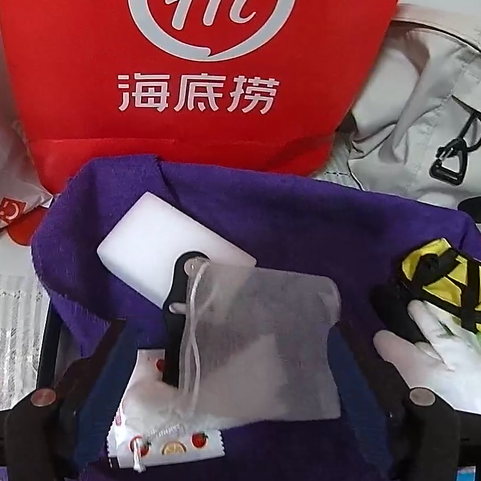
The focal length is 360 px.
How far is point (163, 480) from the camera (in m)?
0.15
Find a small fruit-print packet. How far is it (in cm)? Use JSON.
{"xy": [175, 443], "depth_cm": 16.6}
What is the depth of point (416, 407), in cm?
6.8
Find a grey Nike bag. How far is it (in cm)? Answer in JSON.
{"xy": [470, 138], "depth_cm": 23.4}
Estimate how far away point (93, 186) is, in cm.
21.6
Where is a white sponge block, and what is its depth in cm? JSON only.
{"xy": [145, 247], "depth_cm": 19.8}
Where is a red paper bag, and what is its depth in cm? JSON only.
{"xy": [203, 4], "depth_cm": 15.3}
